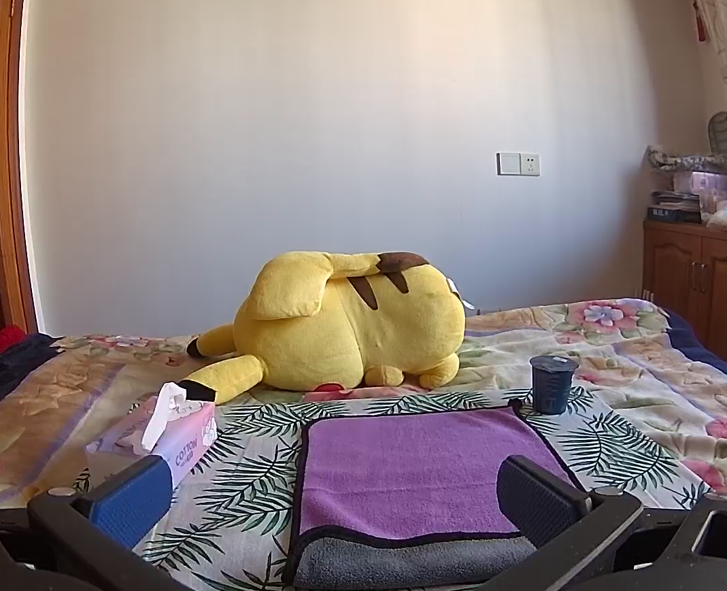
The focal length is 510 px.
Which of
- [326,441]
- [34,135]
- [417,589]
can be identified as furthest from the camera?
[34,135]

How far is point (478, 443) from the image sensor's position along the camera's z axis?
0.551 meters

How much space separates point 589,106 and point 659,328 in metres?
1.129

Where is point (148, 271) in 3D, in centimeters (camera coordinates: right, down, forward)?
(-78.6, -9.8, 174.8)

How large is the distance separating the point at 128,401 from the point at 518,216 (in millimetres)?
1524

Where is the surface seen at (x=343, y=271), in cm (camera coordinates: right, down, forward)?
(-3.2, -3.9, 82.2)

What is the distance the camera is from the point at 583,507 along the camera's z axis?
0.297ft

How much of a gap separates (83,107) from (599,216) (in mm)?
2020

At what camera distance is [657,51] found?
1.723 m

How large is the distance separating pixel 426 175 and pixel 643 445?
1388mm

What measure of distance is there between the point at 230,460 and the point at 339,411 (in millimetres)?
182

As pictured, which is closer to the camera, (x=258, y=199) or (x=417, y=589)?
(x=417, y=589)

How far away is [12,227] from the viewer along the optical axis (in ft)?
5.062

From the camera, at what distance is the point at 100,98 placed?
5.270 feet

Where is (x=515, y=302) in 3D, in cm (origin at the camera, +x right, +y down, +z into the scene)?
(58.1, 2.2, 187.8)

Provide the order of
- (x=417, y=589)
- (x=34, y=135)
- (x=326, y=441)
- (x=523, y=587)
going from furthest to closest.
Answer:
(x=34, y=135) > (x=326, y=441) > (x=417, y=589) > (x=523, y=587)

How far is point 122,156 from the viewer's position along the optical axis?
5.441ft

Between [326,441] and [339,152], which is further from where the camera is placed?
[339,152]

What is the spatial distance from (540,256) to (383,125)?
2.481 ft

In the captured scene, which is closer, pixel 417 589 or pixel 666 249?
pixel 417 589

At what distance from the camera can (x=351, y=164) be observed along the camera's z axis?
174.2 cm

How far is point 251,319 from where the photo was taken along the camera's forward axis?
0.773 metres

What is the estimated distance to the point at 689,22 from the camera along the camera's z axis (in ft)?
5.566
